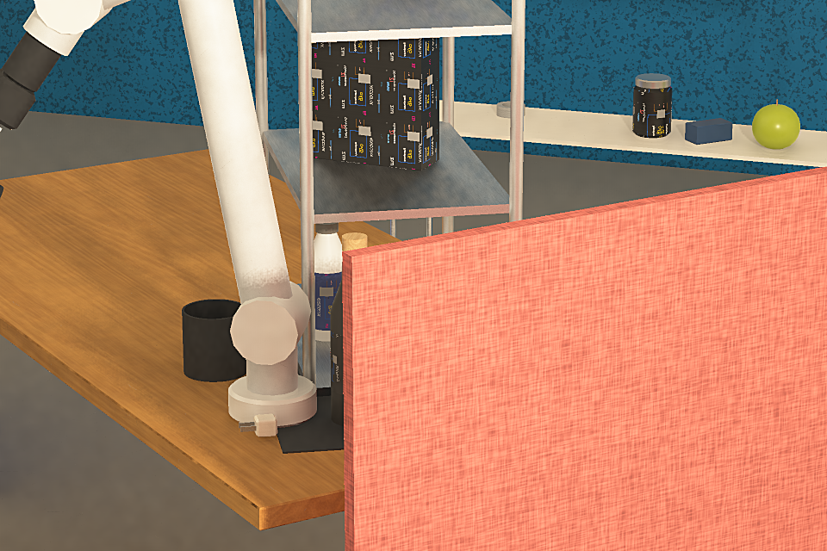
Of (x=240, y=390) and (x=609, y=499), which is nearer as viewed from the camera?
(x=609, y=499)

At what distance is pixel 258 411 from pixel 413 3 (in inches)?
21.70

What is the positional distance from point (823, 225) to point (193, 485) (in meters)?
1.998

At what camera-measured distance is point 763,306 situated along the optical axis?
108.01 inches

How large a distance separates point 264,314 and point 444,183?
13.14 inches

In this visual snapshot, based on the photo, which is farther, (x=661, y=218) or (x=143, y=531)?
(x=143, y=531)

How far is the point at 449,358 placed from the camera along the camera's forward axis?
8.334 feet

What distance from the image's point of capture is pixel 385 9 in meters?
3.068

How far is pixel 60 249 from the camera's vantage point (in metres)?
3.670

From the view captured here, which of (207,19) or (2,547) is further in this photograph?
(2,547)

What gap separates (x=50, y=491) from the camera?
14.705ft

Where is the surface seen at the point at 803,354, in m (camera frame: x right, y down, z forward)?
(0.439, 0.089, 2.794)

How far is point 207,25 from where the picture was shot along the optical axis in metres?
2.854

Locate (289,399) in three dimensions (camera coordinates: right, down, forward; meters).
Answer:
(-0.149, 0.149, 2.971)

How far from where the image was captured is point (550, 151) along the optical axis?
6669 millimetres

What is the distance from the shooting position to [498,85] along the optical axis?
6.660 meters

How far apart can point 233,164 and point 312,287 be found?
0.211 metres

